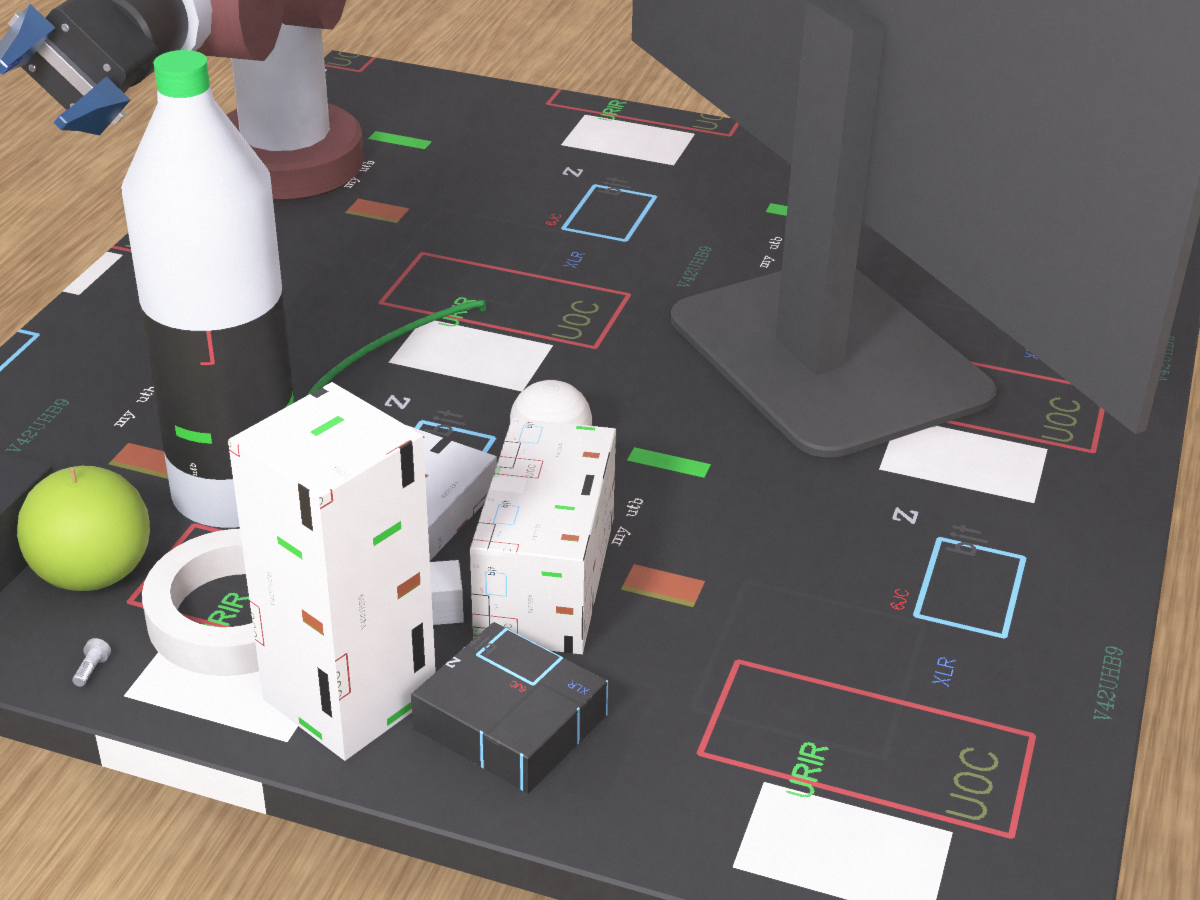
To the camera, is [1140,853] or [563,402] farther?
[1140,853]

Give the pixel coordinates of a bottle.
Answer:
(205, 285)

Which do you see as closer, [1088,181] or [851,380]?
[1088,181]

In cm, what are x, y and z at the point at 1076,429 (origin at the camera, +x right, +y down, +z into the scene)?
(34.2, -1.5, 128.4)

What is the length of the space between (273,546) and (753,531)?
0.36m

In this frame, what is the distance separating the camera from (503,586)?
1065 millimetres

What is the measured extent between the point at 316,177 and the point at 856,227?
1.657 feet

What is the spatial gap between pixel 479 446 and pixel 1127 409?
0.44 m

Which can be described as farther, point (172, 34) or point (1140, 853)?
point (1140, 853)

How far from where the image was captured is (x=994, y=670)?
1084 mm

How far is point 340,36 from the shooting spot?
3.49 m

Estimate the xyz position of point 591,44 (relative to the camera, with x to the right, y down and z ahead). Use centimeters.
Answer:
(-1.7, -79.0, 348.1)

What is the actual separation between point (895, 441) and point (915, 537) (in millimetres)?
106

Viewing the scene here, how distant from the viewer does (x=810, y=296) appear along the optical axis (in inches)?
50.82

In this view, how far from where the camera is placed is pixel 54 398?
1.29 metres

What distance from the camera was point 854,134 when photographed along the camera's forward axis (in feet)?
3.94

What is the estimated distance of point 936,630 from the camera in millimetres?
1112

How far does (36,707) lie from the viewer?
1046 mm

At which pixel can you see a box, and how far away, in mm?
[510, 706], 1012 mm
